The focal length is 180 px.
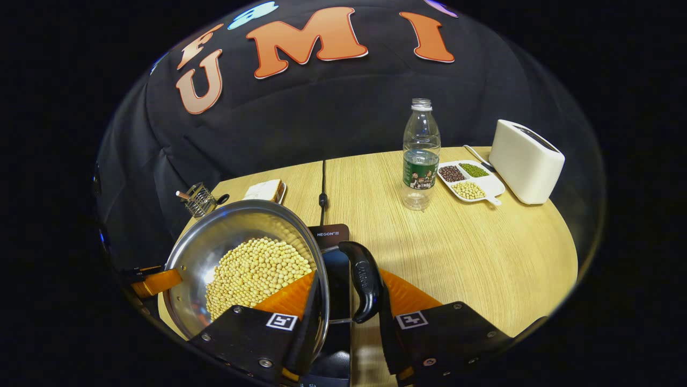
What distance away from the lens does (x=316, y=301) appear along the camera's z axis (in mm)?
94

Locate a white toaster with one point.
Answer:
(526, 160)

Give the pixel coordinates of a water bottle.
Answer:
(421, 156)

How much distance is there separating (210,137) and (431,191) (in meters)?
0.749

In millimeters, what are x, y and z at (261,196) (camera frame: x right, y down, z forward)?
(-195, -2, 371)

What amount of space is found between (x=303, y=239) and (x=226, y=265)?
160 millimetres

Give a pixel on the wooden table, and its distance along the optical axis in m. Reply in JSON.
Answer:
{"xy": [482, 252], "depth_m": 0.207}

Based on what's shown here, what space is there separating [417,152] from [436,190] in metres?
0.153

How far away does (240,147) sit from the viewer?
52.8 centimetres

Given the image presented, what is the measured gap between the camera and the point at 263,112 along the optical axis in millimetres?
450

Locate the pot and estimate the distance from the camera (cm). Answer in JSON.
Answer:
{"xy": [215, 236], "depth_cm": 21.0}

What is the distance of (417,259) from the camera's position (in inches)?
9.39

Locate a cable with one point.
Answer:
(322, 198)

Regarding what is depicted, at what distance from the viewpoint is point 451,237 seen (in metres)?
0.251

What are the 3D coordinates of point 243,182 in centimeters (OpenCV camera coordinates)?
(-36.7, -6.3, 55.1)

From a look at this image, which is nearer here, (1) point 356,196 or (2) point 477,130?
(1) point 356,196

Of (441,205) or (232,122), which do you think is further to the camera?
(232,122)

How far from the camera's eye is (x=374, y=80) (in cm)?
41.3

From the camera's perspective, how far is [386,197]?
1.194 ft

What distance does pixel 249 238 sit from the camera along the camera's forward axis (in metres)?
0.227

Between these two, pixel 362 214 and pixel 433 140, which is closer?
pixel 433 140

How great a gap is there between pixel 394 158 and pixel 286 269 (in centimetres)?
43.3
